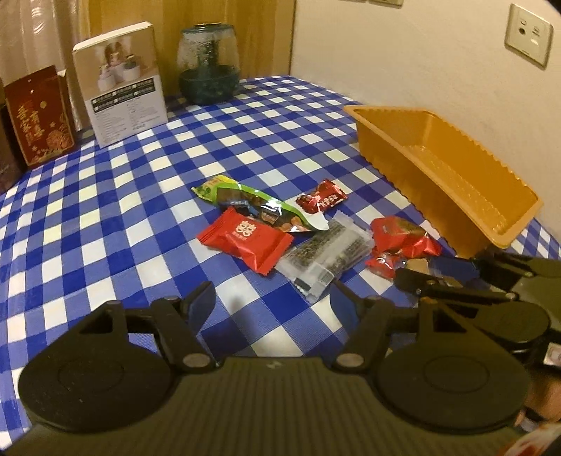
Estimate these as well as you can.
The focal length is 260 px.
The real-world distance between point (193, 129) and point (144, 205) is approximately 184 mm.
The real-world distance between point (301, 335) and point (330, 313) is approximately 30 mm.
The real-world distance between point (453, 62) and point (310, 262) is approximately 449 mm.
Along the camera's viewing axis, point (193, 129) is 397 mm out.
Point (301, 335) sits 178 mm from the camera.
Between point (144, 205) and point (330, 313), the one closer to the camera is point (330, 313).
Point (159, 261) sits 219 mm from the camera.
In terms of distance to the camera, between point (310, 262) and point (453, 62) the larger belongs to point (453, 62).
